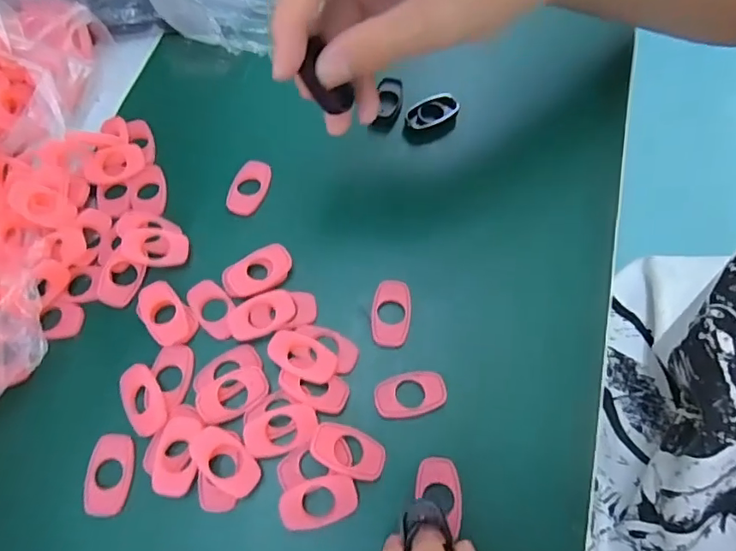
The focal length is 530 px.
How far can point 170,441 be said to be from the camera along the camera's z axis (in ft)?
0.746

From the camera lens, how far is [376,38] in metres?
0.202

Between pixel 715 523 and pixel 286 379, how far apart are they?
0.248 metres

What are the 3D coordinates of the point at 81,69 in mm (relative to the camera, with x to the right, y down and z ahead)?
(-167, -120, 300)

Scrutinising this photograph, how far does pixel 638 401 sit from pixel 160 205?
33.3 cm

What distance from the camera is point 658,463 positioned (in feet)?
1.053

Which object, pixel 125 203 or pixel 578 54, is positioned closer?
pixel 125 203

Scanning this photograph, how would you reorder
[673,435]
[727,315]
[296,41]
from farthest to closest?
[673,435] → [727,315] → [296,41]

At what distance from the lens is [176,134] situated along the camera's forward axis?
334mm

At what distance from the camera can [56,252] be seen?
25.8cm

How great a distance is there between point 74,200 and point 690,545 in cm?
38.5

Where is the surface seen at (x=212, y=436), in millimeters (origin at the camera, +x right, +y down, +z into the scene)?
(-67, 69, 224)

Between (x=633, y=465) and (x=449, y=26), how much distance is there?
1.006ft

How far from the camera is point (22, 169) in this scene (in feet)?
0.924

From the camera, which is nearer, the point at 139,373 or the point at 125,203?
the point at 139,373

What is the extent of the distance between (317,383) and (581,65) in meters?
0.257

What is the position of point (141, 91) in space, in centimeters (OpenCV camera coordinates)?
(-14.4, -11.7, 32.7)

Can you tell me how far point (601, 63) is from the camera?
335mm

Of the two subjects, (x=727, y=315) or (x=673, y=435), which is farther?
(x=673, y=435)

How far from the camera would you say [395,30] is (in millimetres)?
201

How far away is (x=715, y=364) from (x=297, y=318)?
0.204 m

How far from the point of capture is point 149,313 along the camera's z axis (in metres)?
0.250

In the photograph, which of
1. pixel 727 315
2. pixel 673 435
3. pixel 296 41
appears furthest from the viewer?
pixel 673 435
